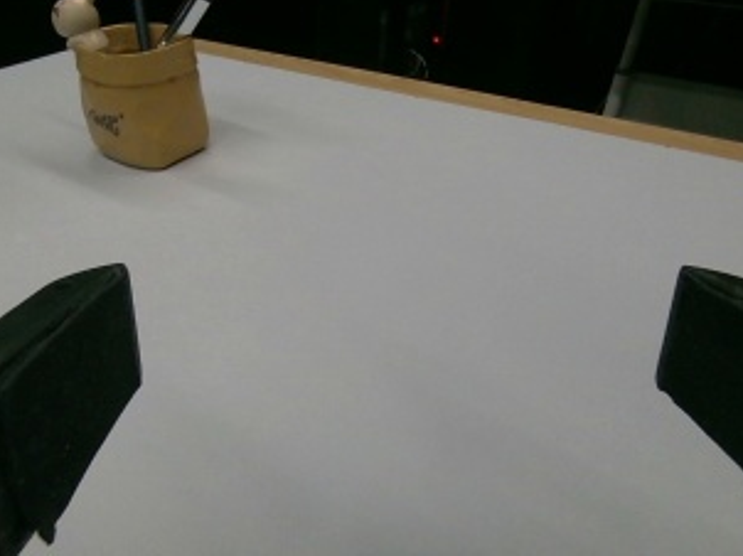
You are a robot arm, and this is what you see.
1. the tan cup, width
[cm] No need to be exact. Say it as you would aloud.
eight centimetres
